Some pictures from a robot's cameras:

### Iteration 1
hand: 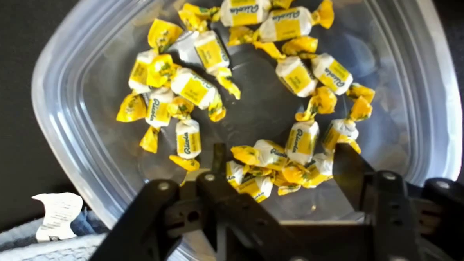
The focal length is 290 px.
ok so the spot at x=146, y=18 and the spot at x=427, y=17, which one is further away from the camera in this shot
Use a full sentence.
Looking at the spot at x=146, y=18 and the spot at x=427, y=17, the one further back is the spot at x=146, y=18.
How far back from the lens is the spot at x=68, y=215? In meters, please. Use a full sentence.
Seen from the camera, the spot at x=68, y=215 lies at a depth of 0.196 meters.
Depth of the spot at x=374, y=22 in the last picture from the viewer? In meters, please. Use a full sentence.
The spot at x=374, y=22 in the last picture lies at roughly 0.150 meters from the camera.

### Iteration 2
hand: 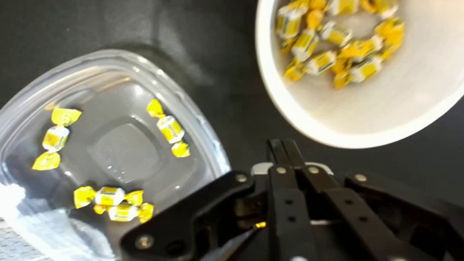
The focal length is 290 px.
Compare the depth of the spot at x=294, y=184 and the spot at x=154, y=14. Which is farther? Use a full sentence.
Looking at the spot at x=294, y=184 and the spot at x=154, y=14, the one further back is the spot at x=154, y=14.
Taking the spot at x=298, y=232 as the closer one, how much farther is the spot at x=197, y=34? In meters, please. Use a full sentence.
The depth of the spot at x=197, y=34 exceeds that of the spot at x=298, y=232 by 0.167 meters.
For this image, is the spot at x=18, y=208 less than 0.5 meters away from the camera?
Yes

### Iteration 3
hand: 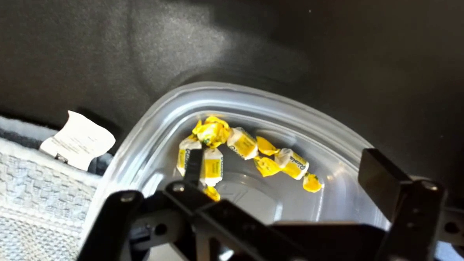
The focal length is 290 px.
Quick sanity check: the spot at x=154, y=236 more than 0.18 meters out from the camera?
No
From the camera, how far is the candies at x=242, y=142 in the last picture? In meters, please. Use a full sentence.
The camera sees the candies at x=242, y=142 in the last picture at a depth of 0.190 meters.

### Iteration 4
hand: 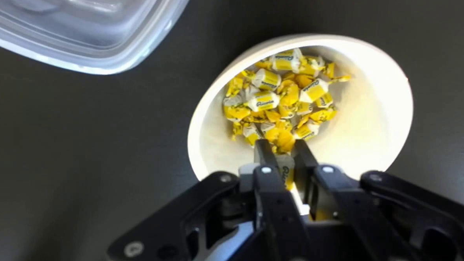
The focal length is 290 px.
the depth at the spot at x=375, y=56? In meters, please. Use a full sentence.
The spot at x=375, y=56 appears at a camera distance of 0.181 meters.
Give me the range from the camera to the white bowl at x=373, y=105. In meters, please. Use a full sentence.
Along the camera's viewing axis, the white bowl at x=373, y=105 is 0.226 meters out.
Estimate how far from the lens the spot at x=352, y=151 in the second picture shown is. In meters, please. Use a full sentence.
The spot at x=352, y=151 in the second picture shown has a depth from the camera of 0.300 meters.
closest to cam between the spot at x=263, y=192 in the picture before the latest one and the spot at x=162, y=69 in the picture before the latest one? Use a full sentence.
Of the spot at x=263, y=192 in the picture before the latest one and the spot at x=162, y=69 in the picture before the latest one, the lower depth value goes to the spot at x=162, y=69 in the picture before the latest one.
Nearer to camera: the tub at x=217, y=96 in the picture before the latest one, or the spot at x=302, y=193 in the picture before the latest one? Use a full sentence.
Checking the tub at x=217, y=96 in the picture before the latest one against the spot at x=302, y=193 in the picture before the latest one, the one with less depth is the tub at x=217, y=96 in the picture before the latest one.
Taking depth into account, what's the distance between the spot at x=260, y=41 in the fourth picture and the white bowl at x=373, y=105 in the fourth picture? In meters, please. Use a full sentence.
Measured in 3D, the distance from the spot at x=260, y=41 in the fourth picture to the white bowl at x=373, y=105 in the fourth picture is 0.106 meters.
